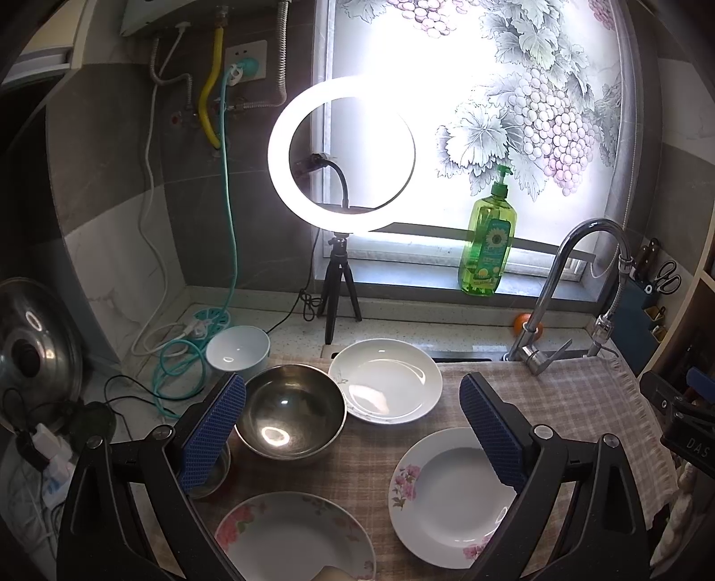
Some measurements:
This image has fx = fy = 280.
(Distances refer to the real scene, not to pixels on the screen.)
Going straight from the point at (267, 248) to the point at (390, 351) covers 0.33 m.
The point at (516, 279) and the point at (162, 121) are 0.95 m apart.
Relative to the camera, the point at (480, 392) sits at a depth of 0.09 m.
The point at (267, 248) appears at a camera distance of 0.57 m.
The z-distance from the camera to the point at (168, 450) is 0.06 m.
